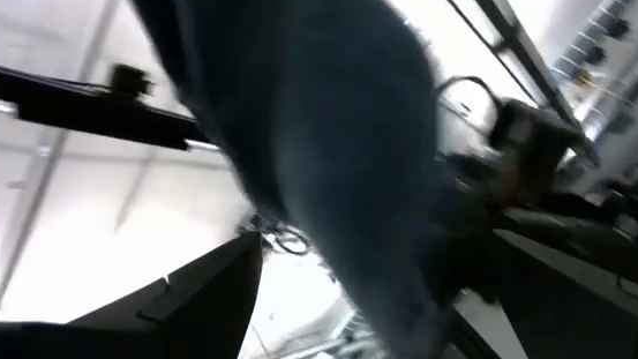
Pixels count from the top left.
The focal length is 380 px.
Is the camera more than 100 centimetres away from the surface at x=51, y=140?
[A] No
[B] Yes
[B]
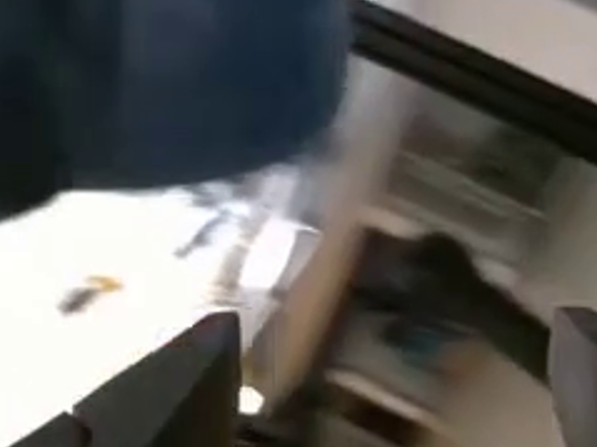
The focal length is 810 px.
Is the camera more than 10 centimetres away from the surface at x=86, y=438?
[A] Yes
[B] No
[B]
